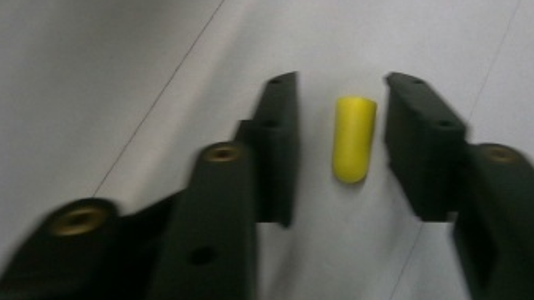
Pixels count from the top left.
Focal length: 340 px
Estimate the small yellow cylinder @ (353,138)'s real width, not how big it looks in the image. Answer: 1.1 cm.
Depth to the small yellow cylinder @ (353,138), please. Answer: 9.6 cm.
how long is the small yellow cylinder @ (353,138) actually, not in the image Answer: 2.5 cm.
